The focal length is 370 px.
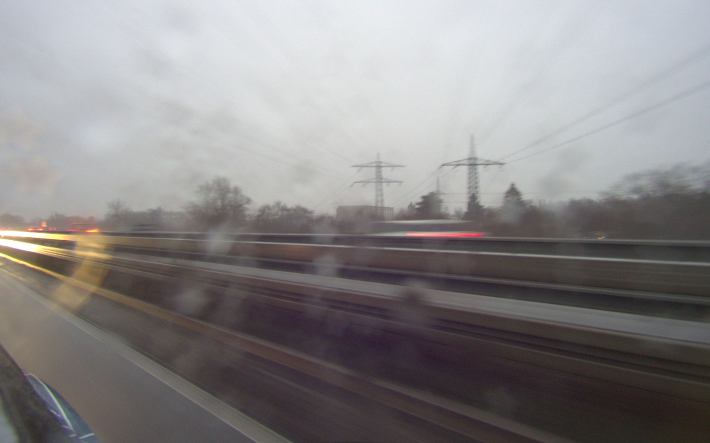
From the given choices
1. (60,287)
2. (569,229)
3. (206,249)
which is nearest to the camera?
(569,229)

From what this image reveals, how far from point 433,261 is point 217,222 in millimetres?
39085

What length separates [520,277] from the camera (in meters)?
2.70

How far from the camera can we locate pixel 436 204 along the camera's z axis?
445cm

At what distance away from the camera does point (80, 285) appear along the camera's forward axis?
9132mm

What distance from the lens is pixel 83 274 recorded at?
9404 millimetres

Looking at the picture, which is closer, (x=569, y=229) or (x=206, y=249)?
(x=569, y=229)

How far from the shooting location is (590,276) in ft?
8.03

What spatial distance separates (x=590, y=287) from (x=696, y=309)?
58.2 inches

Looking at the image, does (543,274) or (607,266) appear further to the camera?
(543,274)

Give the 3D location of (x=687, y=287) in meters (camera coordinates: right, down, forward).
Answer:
(1.95, 0.38, 2.13)

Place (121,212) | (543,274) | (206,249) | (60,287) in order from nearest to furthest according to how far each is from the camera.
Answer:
1. (543,274)
2. (206,249)
3. (60,287)
4. (121,212)

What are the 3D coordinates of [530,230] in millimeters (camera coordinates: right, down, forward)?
(1872, 105, 3825)

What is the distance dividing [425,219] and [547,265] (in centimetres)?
230

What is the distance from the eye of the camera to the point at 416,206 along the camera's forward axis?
480 centimetres

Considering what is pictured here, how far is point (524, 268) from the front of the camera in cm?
268

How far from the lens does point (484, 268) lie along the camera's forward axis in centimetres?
288

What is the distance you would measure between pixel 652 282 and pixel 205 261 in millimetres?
7872

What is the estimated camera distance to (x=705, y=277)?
2.08 metres

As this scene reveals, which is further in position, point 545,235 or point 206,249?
point 206,249

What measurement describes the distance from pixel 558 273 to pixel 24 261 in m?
19.1

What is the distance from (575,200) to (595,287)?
3.88ft

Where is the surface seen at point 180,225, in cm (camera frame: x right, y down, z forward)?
(-2090, 66, 4561)
